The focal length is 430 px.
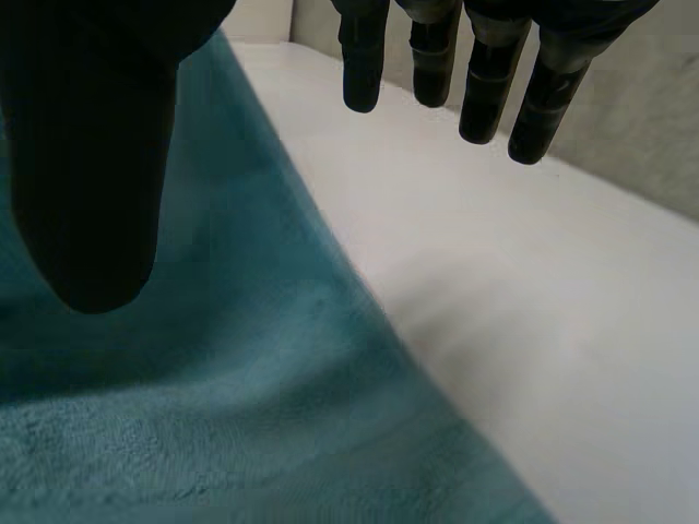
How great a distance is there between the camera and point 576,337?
293 millimetres

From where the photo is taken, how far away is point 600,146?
0.551m

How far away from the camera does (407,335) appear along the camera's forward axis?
26.7 centimetres

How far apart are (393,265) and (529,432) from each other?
0.144 metres

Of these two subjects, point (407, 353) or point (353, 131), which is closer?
point (407, 353)

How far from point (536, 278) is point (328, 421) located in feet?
0.712

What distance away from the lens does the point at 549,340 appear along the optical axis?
0.286 metres

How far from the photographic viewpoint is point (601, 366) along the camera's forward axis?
0.273m

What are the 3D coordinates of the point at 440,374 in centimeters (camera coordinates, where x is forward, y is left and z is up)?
(24.6, -5.4, -6.7)

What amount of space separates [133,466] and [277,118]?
0.440 m

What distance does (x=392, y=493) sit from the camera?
0.188 meters

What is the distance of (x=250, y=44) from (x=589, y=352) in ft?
2.572

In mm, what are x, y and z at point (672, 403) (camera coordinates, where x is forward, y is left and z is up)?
(257, -197, -88)

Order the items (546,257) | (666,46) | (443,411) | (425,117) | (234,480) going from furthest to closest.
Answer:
(425,117) > (666,46) > (546,257) > (443,411) > (234,480)

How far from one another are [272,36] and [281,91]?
1.000 feet

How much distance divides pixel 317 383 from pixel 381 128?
413 millimetres

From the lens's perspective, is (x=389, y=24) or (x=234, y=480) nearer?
(x=234, y=480)

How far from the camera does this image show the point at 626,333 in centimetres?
30.6

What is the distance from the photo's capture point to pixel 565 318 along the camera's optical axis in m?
0.307

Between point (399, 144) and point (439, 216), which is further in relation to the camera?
point (399, 144)

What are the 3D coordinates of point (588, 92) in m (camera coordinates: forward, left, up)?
(0.541, -0.308, 0.211)

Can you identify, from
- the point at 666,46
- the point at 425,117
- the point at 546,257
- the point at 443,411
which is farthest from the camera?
the point at 425,117

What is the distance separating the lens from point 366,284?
0.298 m
